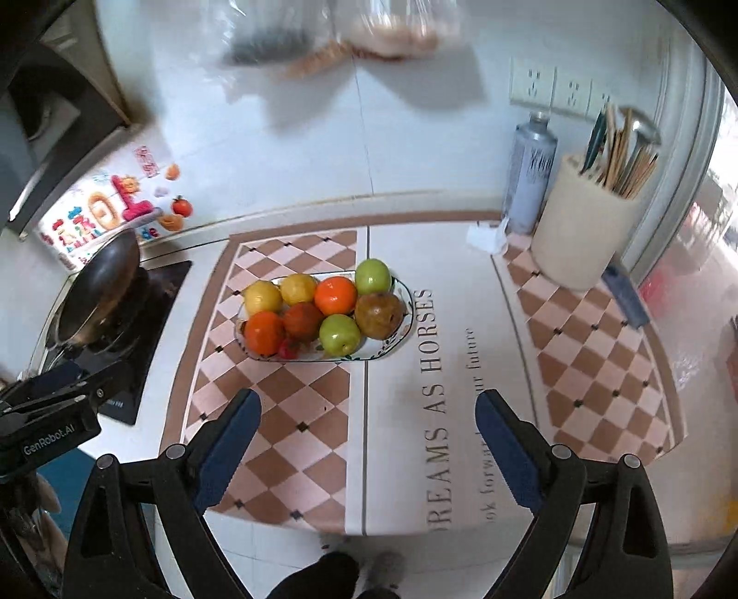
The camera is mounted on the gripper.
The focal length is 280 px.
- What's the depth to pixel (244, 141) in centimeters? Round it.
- 43 cm
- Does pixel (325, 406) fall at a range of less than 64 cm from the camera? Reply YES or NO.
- YES
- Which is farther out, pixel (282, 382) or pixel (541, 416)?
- pixel (282, 382)
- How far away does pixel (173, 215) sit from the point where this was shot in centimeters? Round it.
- 55 cm
